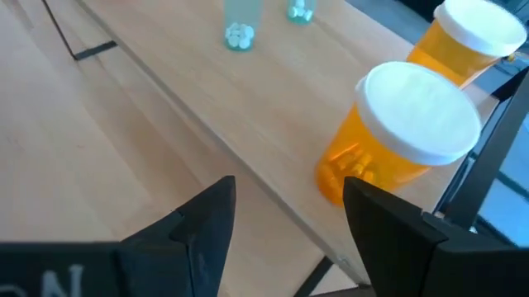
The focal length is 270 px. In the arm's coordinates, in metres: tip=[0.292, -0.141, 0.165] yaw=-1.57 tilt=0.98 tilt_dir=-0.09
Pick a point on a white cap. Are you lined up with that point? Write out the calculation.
White cap: pixel (419, 116)
Where the gripper would land, going straight down: (250, 271)
Gap right in the picture ≈ 0.046 m
Gap up in the picture ≈ 0.020 m
Picture right, in the arm's axes = (cos(yaw), sin(yaw)) = (cos(-1.57), sin(-1.57)) = (0.001, -1.000)
Picture up, in the arm's axes = (-sin(yaw), cos(yaw)) = (1.000, 0.001)
Move = gap right × picture right + gap up × picture up = 0.046 × (0.001, -1.000) + 0.020 × (1.000, 0.001) = (0.020, -0.046) m
New position = tip + move = (0.292, -0.141) + (0.020, -0.046) = (0.312, -0.187) m
Length of the move = √(0.020² + (-0.046)²) = 0.050 m
Lined up (within 0.02 m)? 0.050 ≥ 0.02, so no
